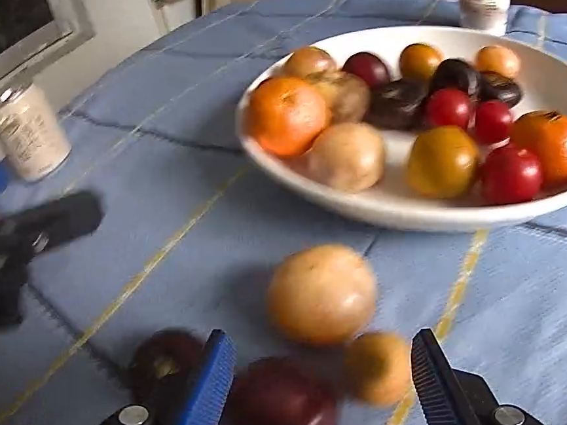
[request] If the tan round fruit near [323, 291] and the dark purple fruit near [395, 107] were towed in a line straight toward the camera, would the dark purple fruit near [395, 107] be in front?
A. no
B. yes
[reply] A. no
[request] If one sentence says the white oval plate near [552, 84] is not left of centre and another says the white oval plate near [552, 84] is not right of centre, which sentence is correct, the second or the first?
A. the first
B. the second
[reply] A. the first
[request] Suppose we store range-from-camera for the tan round fruit near [323, 291] and the dark purple fruit near [395, 107]. Which gets the maximum of the two ranges, the tan round fruit near [323, 291] or the dark purple fruit near [395, 107]?
A. the dark purple fruit
B. the tan round fruit
[reply] A. the dark purple fruit
